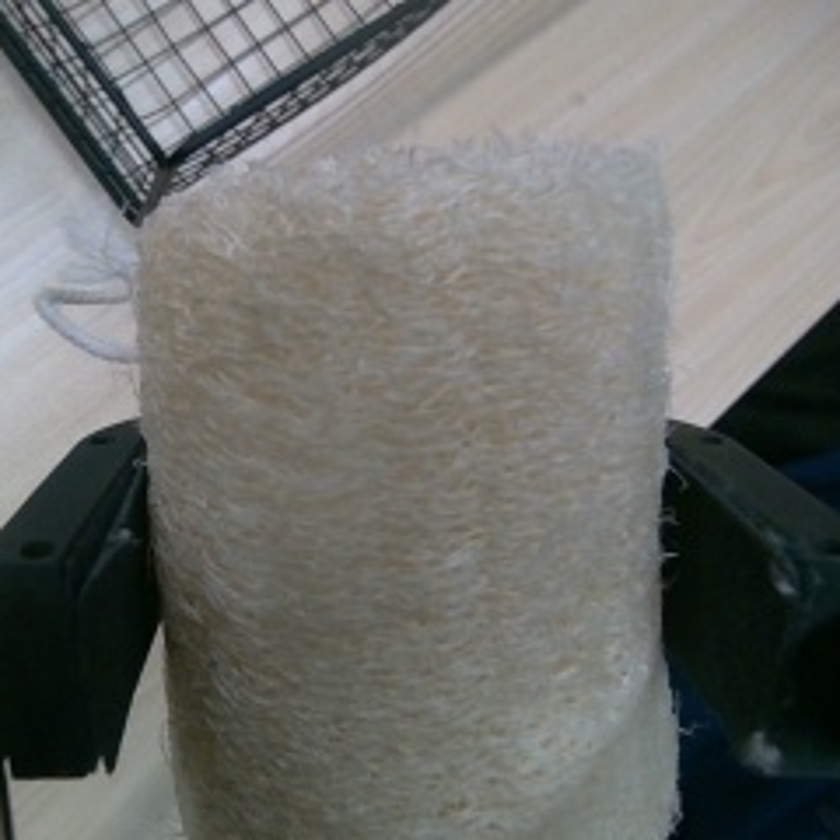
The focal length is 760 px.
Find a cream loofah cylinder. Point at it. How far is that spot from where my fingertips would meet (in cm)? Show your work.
Where the fingertips would meet: at (390, 470), depth ≈ 11.4 cm
Cream loofah cylinder: at (407, 509), depth ≈ 6.7 cm
Ahead = object depth − fingertip depth = 6.7 − 11.4 = -4.7 cm
Right of the fingertips ≈ -0.2 cm
Down from the fingertips ≈ 0.0 cm
Distance = √(ahead² + right² + down²) = √((-4.7)² + (-0.2)² + 0.0²) = 4.7 cm
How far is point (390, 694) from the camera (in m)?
0.069
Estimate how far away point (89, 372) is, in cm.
25.4
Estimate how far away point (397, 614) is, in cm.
6.8
